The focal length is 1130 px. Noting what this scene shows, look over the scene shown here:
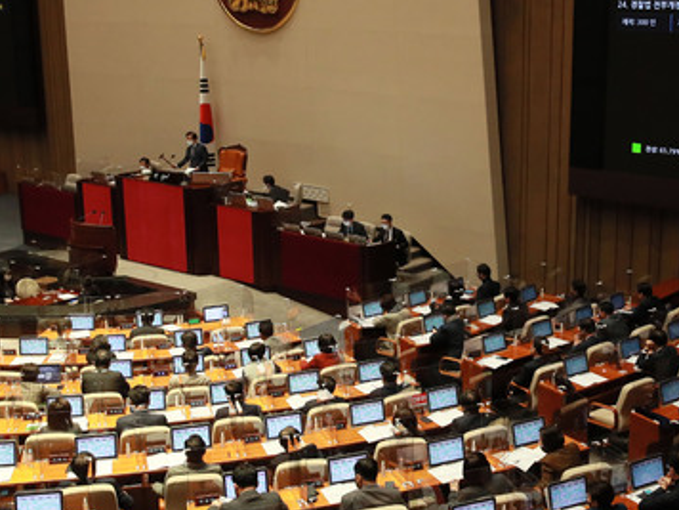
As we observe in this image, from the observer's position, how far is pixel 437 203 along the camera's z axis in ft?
57.3

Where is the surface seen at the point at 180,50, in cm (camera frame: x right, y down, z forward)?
(-283, -365, 2058)

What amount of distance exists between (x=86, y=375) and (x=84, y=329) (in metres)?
3.04

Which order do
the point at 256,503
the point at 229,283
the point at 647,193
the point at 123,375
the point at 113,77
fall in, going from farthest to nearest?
the point at 113,77 > the point at 229,283 > the point at 647,193 > the point at 123,375 > the point at 256,503

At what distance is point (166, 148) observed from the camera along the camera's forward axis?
69.9 feet

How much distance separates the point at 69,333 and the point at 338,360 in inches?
145

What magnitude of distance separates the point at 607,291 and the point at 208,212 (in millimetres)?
6399

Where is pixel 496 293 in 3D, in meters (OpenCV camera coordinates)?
(2.09, 0.51, 14.82)

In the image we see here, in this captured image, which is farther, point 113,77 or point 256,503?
point 113,77

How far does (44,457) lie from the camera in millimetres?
9709

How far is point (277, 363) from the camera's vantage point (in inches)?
499

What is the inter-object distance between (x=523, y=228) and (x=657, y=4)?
4.02m

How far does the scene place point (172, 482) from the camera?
351 inches

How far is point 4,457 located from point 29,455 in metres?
0.19

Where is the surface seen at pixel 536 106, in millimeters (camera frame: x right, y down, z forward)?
(2856, -2156, 16166)

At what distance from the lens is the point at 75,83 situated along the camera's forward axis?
2231 cm

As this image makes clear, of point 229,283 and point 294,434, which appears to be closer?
point 294,434

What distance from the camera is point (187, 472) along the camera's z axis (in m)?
8.91

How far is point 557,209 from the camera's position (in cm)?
1626

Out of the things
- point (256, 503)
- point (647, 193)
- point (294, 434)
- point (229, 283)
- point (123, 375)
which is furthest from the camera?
point (229, 283)

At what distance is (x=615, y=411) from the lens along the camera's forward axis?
35.0ft

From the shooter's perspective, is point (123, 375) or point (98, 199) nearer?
point (123, 375)

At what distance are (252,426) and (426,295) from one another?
5.24 metres
